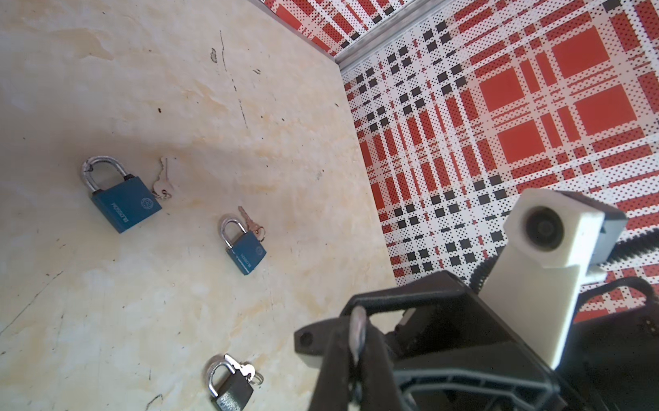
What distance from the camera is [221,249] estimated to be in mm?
323

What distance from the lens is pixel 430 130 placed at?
0.64 metres

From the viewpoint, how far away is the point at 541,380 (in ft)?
0.37

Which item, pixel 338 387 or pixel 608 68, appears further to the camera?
pixel 608 68

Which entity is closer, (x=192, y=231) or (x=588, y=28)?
(x=192, y=231)

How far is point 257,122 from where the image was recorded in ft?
1.38

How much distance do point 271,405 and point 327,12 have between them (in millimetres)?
686

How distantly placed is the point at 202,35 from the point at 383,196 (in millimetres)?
506

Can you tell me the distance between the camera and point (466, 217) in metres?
0.61

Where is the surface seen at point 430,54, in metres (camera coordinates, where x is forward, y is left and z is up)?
(0.628, -0.248, 0.346)

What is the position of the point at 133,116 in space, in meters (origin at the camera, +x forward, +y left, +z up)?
(0.287, 0.192, 0.084)

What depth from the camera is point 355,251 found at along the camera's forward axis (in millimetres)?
536

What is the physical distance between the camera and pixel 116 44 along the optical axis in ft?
0.96

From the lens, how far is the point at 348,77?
30.03 inches

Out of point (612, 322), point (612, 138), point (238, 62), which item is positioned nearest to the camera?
point (612, 322)

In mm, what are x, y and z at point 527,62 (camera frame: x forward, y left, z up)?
(515, -410, 277)

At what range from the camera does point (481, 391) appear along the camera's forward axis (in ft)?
0.37

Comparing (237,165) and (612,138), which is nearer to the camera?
(237,165)

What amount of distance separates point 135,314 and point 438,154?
1.987ft

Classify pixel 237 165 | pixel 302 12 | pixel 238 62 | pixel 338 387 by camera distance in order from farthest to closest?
pixel 302 12 > pixel 238 62 > pixel 237 165 > pixel 338 387

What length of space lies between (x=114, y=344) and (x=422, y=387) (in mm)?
241

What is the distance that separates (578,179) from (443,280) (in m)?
0.53

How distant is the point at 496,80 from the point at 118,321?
70.4cm
